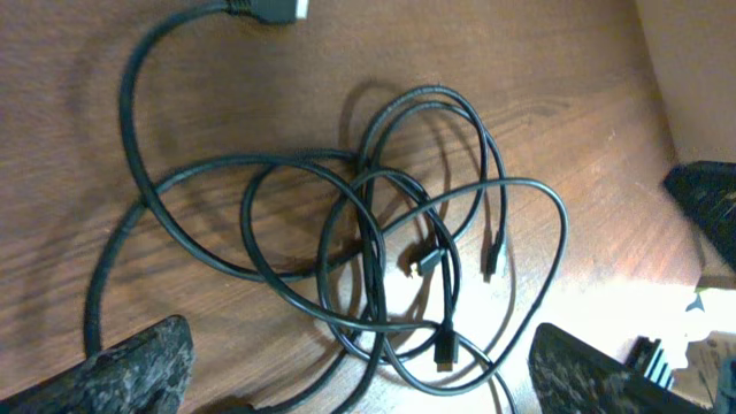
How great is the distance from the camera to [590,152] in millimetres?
465

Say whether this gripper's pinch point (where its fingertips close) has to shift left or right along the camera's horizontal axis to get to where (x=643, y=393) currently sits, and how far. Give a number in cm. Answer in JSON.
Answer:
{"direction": "right", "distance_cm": 4.7}

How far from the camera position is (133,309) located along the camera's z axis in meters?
0.17

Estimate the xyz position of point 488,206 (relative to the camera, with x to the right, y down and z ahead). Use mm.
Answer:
(105, -1, 329)

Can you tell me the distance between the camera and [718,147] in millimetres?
645

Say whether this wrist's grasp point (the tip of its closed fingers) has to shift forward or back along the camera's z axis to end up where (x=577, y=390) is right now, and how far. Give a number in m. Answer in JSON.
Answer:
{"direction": "back", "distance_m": 0.018}

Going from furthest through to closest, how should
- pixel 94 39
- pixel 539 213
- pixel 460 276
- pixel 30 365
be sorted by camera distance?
1. pixel 539 213
2. pixel 460 276
3. pixel 94 39
4. pixel 30 365

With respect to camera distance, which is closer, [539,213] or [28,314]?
[28,314]

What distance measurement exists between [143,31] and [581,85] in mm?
487

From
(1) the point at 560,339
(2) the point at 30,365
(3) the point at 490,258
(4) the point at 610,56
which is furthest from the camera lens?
(4) the point at 610,56

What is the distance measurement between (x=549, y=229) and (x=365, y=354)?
0.25 m

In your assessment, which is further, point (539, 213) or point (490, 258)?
point (539, 213)

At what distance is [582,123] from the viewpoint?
46.2 cm

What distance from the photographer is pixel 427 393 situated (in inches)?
10.25

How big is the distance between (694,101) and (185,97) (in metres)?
0.82

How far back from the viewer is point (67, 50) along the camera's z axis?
0.546 feet

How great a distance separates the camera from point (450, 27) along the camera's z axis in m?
0.33

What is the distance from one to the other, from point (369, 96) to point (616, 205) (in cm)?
40.5

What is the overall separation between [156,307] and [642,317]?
57.3cm

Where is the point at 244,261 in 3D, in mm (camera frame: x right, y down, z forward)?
(-67, 29, 200)

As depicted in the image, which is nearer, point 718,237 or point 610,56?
point 718,237

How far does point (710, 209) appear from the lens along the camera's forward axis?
0.19 meters

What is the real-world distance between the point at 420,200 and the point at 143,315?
18.0cm

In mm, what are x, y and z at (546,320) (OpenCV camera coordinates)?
(172, 109, 360)

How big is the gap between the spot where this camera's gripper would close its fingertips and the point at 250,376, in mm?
127

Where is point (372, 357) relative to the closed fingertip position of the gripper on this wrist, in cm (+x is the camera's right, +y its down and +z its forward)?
(0.3, 5.5, 12.8)

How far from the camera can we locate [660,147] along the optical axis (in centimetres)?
62.9
